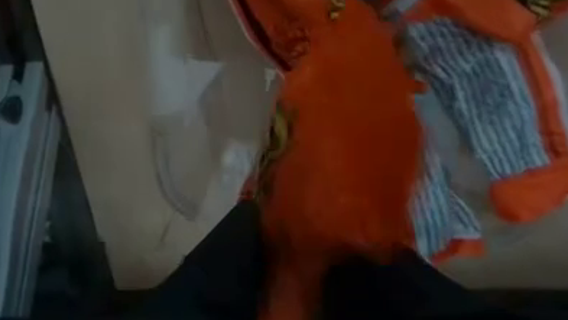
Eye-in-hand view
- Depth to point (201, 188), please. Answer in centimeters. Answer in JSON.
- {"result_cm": 18.4}
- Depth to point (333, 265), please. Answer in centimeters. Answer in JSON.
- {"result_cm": 8.2}
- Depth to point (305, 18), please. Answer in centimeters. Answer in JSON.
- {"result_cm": 12.8}
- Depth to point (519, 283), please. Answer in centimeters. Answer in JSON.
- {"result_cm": 19.4}
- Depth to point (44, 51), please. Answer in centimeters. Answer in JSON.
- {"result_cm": 16.2}
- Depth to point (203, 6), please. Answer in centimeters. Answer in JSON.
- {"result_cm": 15.2}
